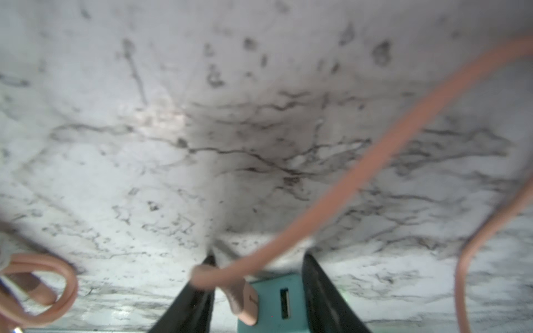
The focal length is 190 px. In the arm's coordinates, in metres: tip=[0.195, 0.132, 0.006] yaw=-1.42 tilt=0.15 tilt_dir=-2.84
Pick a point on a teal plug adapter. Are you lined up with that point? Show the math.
Teal plug adapter: pixel (276, 300)
Going straight down, the gripper lands at: (261, 264)
Error right in the image ≈ 0.008 m
Error up in the image ≈ -0.014 m
Image right, in the arm's axes = (cos(yaw), sin(yaw)) = (cos(-1.42), sin(-1.42)) = (0.150, -0.989)
Image up, in the arm's axes = (-sin(yaw), cos(yaw)) = (0.989, 0.150)
Move = error right · image right + error up · image up = 0.008 · (0.150, -0.989) + (-0.014) · (0.989, 0.150) = (-0.013, -0.010) m
Target = tip + move = (0.195, 0.132) + (-0.013, -0.010) = (0.182, 0.122) m
Distance to move = √((-0.013)² + (-0.010)²) = 0.016 m
Lined up (within 0.02 m)? 0.016 < 0.02, so yes
